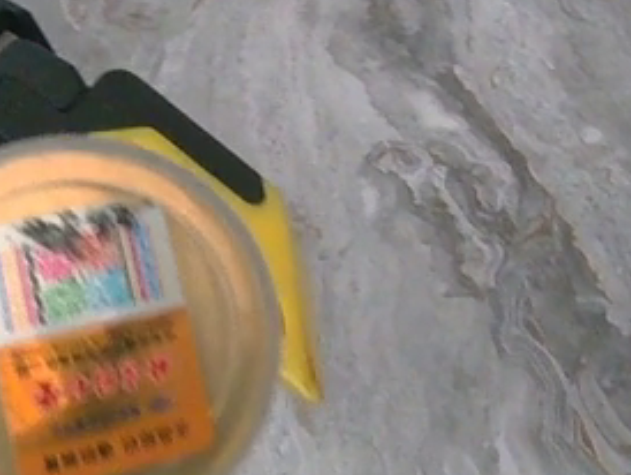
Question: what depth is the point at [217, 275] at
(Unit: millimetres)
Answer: 90 millimetres

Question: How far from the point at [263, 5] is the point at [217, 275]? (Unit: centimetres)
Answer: 48.9 centimetres

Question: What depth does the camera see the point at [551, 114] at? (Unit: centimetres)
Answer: 46.9 centimetres

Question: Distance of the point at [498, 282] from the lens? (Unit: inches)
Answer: 16.5 inches

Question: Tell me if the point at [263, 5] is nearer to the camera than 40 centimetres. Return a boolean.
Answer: false

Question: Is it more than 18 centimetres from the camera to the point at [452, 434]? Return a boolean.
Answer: true

